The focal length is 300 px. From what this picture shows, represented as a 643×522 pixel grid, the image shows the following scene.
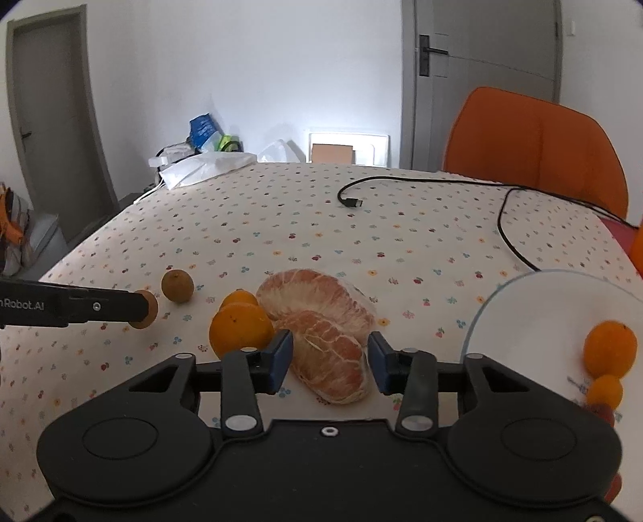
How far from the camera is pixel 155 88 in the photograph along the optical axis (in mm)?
1658

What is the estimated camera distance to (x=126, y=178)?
7.279ft

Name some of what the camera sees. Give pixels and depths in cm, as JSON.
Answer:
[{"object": "white plate", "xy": [535, 317], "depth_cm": 15.7}]

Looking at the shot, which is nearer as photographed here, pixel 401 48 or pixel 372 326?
pixel 372 326

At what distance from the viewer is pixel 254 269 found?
0.818 ft

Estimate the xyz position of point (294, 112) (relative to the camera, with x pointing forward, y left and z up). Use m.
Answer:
(1.586, 0.209, 0.890)

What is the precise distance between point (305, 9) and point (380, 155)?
974 millimetres

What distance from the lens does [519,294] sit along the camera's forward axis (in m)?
0.16

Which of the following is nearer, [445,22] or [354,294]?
[354,294]

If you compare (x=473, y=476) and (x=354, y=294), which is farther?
(x=354, y=294)

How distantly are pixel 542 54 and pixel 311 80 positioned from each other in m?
1.30

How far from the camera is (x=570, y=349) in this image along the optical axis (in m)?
0.15

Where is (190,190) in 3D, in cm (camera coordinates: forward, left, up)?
(41.8, 21.6, 11.6)

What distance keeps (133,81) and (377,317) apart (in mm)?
2602

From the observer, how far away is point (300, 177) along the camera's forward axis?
0.43m

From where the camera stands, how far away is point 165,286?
207 millimetres

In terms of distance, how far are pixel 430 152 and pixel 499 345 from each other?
157.3 cm

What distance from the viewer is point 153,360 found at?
17.0 cm
